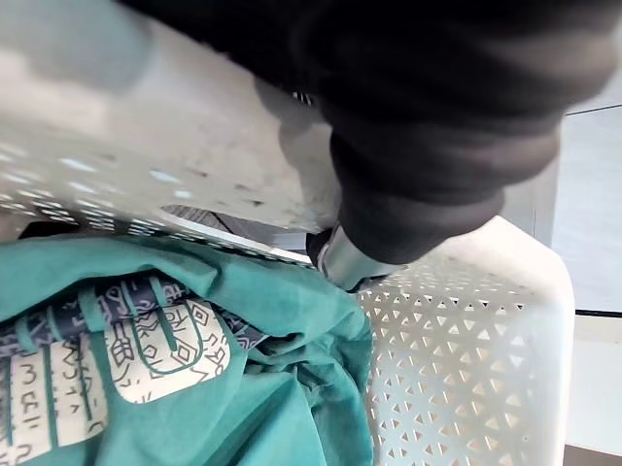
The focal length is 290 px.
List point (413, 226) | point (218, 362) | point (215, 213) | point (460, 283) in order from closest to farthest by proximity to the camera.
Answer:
point (413, 226) < point (215, 213) < point (218, 362) < point (460, 283)

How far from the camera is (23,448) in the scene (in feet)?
0.32

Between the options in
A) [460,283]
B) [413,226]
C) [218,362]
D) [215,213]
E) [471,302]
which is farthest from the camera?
[471,302]

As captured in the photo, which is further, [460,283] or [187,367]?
[460,283]

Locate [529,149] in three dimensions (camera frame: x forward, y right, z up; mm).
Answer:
(50, 37, 16)

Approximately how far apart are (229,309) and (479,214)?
0.11 metres

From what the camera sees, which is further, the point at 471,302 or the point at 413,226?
the point at 471,302

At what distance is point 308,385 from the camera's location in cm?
20.0

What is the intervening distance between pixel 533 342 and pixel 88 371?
0.24 meters

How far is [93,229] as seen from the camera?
0.13 metres

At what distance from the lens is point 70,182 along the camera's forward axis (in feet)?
0.26

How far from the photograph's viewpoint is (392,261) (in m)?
0.08

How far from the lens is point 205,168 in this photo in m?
0.06

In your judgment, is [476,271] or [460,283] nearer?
[476,271]

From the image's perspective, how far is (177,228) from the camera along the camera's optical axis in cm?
11.2

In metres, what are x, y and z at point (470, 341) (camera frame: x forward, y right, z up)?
(0.208, 0.109, -0.069)

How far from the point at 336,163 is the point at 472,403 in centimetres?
21.9

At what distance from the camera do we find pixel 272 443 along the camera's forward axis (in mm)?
150

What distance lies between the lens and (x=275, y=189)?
73 mm

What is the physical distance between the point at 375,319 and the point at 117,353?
7.51 inches

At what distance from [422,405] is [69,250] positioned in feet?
0.77

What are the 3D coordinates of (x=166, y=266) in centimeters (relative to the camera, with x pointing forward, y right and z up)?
(11.5, -5.8, -0.9)
